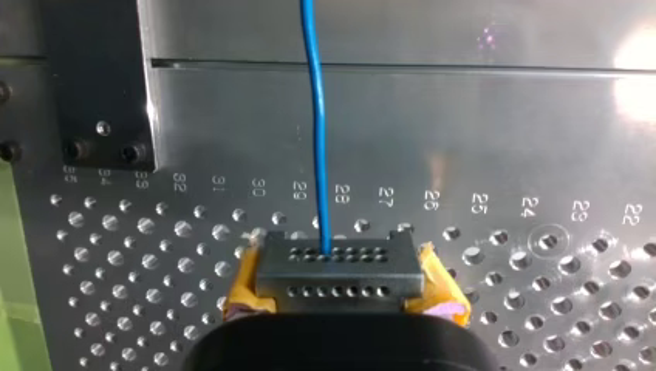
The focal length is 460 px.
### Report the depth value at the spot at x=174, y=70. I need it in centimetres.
I'd estimate 21 centimetres.

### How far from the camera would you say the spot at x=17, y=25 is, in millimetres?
The camera is 217 millimetres from the spot at x=17, y=25.

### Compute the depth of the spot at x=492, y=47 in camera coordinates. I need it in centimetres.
It's 18 centimetres away.

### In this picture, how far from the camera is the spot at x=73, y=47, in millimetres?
I'd estimate 211 millimetres.

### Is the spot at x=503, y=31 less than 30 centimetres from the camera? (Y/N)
Y

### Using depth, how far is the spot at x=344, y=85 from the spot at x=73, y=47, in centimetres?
Estimated: 12 centimetres.

